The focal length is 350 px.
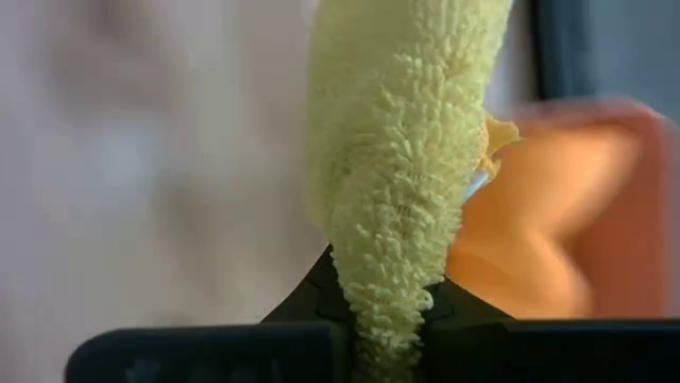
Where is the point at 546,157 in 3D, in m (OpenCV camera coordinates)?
(0.097, -0.016, 0.159)

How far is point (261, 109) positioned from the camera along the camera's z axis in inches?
7.34

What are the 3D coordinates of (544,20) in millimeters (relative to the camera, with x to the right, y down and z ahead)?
(137, -113, 227)

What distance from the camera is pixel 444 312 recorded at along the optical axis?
0.061 metres

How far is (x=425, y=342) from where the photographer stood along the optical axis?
61 millimetres

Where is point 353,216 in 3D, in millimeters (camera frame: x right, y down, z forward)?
(3, 5, 68)

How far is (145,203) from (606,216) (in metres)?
0.234

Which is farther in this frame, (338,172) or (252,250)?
(252,250)

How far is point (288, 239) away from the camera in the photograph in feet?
0.646

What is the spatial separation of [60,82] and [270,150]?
4.01 inches

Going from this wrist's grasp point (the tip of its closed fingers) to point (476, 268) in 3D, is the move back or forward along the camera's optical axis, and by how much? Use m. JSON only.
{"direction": "forward", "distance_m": 0.065}

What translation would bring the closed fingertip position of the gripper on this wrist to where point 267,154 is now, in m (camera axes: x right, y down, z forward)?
(-0.049, -0.039, 0.080)

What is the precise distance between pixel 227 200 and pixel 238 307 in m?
0.061

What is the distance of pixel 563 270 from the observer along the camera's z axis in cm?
17.3

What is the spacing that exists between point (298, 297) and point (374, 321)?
0.015m

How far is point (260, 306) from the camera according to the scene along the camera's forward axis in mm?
196

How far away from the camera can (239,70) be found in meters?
0.181

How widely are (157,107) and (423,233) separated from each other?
0.159 m

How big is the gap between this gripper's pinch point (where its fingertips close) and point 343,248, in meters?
0.042

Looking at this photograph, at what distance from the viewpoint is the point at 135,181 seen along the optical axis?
173 millimetres

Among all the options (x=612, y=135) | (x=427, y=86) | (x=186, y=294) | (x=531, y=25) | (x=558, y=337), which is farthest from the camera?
(x=531, y=25)

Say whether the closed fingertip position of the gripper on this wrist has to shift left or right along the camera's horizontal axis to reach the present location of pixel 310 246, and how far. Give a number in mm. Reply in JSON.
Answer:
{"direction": "left", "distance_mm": 26}

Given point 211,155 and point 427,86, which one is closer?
point 427,86

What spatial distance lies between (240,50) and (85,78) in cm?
7.4

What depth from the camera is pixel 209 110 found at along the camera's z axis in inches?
7.06

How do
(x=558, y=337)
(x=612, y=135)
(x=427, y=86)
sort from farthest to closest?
(x=612, y=135) > (x=427, y=86) > (x=558, y=337)
